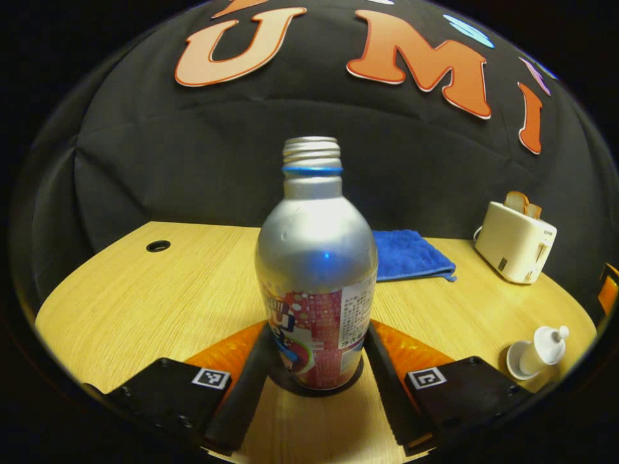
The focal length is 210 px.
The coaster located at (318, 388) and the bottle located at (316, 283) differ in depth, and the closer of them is the bottle.
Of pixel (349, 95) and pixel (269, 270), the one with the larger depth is pixel (349, 95).
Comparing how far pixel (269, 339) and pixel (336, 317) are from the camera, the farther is pixel (269, 339).
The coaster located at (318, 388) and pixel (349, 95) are fifty-three centimetres apart.
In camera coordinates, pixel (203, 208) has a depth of forty-nine centimetres.
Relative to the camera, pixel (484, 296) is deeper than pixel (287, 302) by nineteen centimetres.
